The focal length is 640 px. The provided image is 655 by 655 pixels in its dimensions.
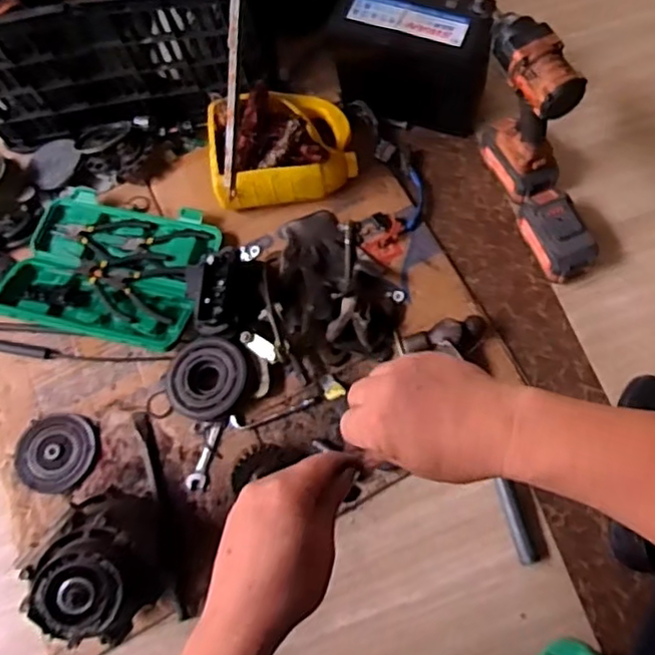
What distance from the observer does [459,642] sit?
0.851 meters

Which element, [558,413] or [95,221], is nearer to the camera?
[558,413]

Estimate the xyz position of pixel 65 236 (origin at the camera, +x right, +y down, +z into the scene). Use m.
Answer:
(-0.409, -0.155, 1.071)

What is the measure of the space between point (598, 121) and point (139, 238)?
788 mm

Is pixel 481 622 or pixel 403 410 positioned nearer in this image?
pixel 403 410

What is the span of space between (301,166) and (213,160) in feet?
0.440

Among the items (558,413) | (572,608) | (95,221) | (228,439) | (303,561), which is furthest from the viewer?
(95,221)

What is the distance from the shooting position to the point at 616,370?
2.986 feet

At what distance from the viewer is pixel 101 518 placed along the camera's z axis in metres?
0.779

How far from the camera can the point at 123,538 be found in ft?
2.594

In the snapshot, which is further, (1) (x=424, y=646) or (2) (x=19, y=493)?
(2) (x=19, y=493)

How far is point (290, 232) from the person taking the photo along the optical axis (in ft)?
3.341

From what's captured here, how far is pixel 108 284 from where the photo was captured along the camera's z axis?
1.018 metres

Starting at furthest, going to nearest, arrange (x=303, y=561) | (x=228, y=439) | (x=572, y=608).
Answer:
(x=228, y=439), (x=572, y=608), (x=303, y=561)

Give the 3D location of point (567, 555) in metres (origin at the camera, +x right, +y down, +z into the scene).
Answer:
(0.326, 0.298, 0.864)

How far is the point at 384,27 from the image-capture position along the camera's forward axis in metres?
0.914

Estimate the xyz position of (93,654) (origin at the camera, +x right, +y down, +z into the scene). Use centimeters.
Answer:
(-28.5, 40.4, 91.4)

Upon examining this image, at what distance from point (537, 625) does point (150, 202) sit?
2.818ft

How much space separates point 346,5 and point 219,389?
1.976ft

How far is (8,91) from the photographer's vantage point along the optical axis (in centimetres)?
104.5

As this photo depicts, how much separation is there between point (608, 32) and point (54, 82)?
0.977 metres

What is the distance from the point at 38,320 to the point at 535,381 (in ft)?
2.427

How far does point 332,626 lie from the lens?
86.2 centimetres
